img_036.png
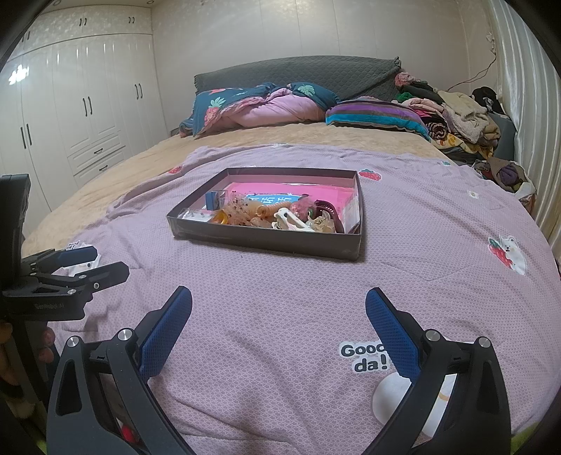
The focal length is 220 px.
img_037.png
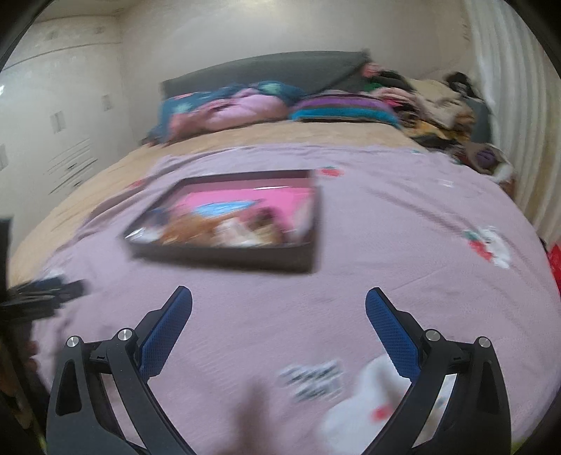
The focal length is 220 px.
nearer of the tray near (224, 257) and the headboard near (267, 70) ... the tray
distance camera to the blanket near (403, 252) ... 9.5 inches
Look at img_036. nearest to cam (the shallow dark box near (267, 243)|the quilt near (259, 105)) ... the shallow dark box
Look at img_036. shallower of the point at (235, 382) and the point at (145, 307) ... the point at (235, 382)
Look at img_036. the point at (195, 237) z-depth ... 12.8 inches
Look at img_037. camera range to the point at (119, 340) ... 2.2 inches
